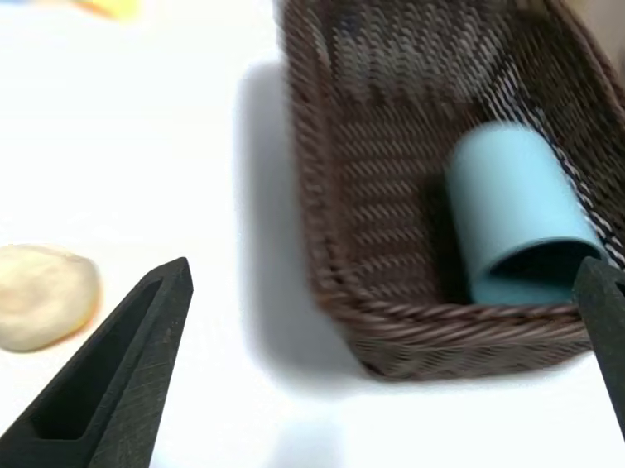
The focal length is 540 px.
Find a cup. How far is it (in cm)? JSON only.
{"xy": [515, 207], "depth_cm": 31.0}
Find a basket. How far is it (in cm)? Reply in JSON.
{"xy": [373, 191], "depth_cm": 39.7}
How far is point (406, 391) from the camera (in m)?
0.31
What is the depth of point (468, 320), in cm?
21.7
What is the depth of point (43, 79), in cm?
42.6
